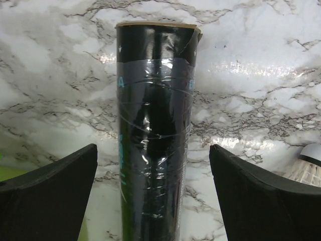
**depth of the tube located at column 156, row 126**
Approximately 15.4 centimetres

